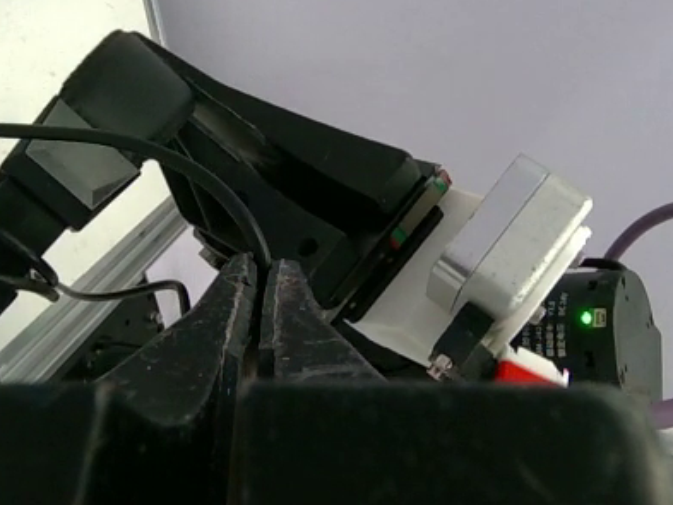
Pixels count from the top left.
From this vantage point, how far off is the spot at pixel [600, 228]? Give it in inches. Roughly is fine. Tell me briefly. The depth of the spot at pixel [600, 228] is 27 in.
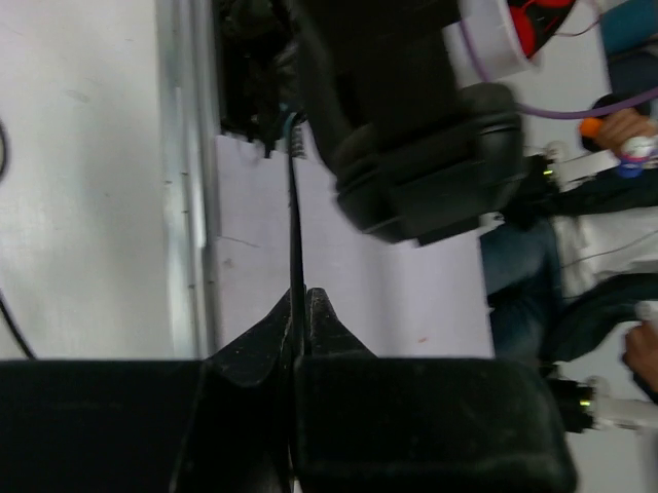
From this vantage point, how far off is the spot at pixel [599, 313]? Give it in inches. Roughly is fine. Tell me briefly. The depth of the spot at pixel [599, 313] is 39 in.
